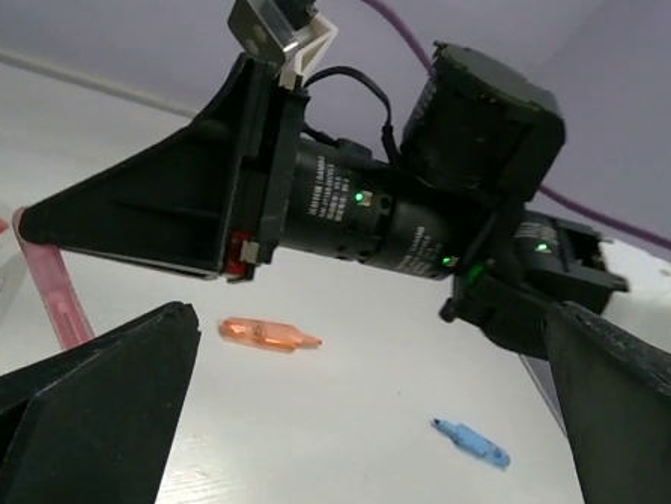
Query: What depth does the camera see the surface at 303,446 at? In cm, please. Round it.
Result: 55 centimetres, roughly.
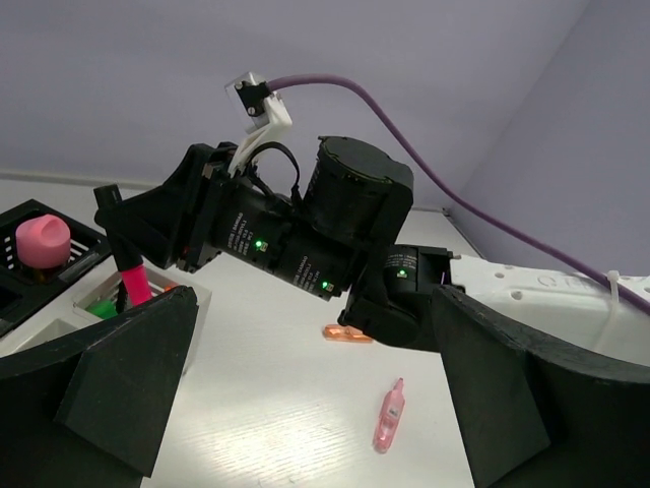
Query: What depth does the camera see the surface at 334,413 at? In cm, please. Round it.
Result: 50 centimetres, roughly.
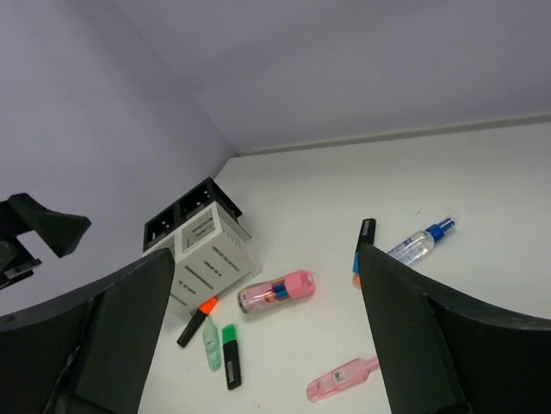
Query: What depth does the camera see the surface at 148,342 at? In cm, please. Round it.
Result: 12 centimetres, roughly.
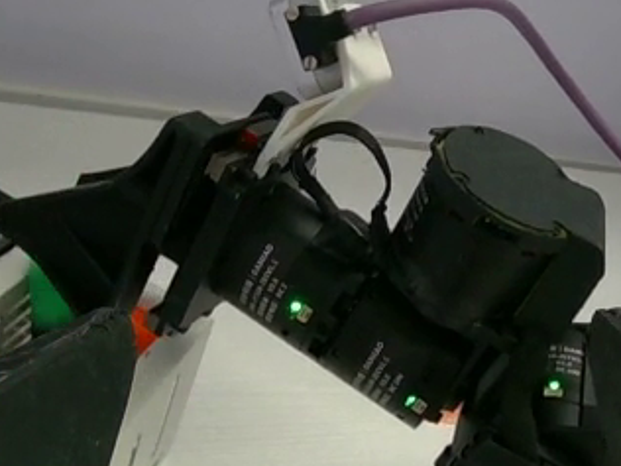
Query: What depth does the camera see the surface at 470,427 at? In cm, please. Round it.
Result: 29 centimetres, roughly.
